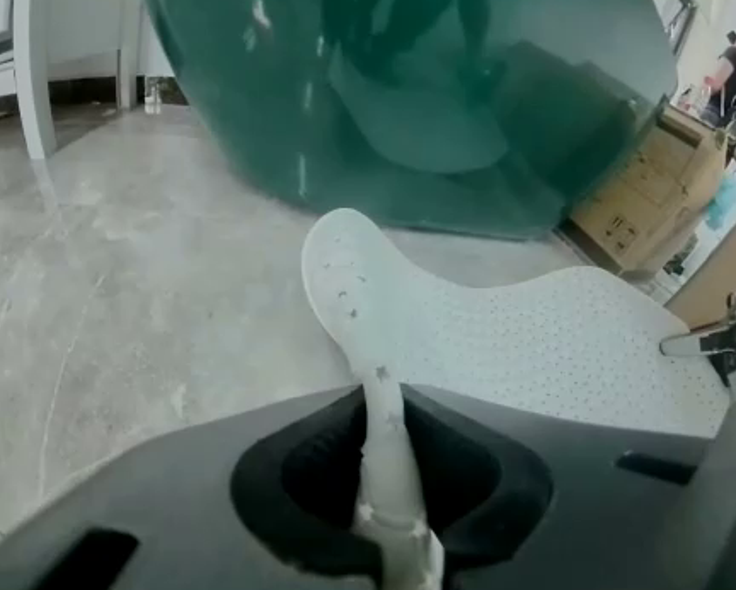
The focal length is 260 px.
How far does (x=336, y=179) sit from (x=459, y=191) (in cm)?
19.9

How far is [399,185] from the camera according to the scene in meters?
0.352

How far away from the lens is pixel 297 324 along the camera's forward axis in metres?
0.262

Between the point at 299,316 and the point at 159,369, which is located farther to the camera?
the point at 299,316

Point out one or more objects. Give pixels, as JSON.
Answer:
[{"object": "mat", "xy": [552, 336]}, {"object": "big dark green tub", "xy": [401, 11]}]

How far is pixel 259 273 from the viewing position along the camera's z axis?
0.959 feet

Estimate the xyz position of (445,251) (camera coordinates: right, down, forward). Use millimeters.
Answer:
(139, -76, 441)

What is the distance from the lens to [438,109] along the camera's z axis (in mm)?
254

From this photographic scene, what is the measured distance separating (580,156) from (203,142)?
775mm

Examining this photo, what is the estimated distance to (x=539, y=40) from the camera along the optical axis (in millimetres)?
172

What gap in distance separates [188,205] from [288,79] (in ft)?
0.773

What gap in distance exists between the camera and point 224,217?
33.3 centimetres

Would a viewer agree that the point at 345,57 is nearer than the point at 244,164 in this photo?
Yes

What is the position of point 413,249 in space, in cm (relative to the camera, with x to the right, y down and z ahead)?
(7.4, -7.4, 41.2)

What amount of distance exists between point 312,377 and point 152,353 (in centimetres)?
14.9

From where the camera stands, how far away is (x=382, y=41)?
0.182m

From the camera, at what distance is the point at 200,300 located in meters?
0.246
